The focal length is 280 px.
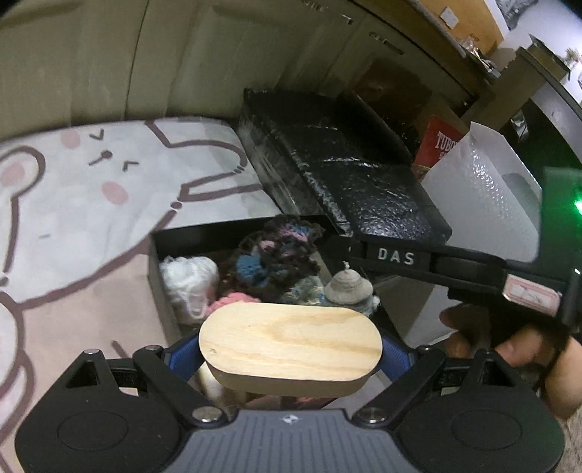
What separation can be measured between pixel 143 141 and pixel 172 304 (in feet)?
0.911

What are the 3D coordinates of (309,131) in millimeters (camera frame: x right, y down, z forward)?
(28, -155, 394)

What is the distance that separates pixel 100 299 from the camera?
0.209 meters

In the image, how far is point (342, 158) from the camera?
15.11 inches

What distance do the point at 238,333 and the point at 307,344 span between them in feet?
0.109

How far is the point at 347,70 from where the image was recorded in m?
0.490

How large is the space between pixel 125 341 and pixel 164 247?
91 mm

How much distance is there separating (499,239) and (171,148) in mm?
561

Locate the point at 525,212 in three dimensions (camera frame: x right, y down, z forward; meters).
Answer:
(0.415, -0.057, 0.367)

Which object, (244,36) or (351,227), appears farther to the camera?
(244,36)

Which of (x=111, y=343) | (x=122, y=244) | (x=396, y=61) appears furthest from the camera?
(x=396, y=61)

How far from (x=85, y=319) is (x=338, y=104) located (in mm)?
536

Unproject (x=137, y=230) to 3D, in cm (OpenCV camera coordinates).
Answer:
(-16.7, -1.0, 27.2)

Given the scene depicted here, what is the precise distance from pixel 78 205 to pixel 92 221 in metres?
0.032

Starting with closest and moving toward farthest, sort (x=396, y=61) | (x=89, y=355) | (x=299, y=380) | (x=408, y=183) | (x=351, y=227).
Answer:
(x=89, y=355)
(x=299, y=380)
(x=351, y=227)
(x=408, y=183)
(x=396, y=61)

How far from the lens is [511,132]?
0.685 m

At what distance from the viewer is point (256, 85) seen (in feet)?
1.450

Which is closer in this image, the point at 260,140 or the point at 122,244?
the point at 122,244

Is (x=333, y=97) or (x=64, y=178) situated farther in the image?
(x=333, y=97)

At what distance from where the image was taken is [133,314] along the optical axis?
21.8 cm

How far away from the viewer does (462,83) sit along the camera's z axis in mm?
640

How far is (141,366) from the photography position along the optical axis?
0.239ft

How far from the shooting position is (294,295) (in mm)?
266
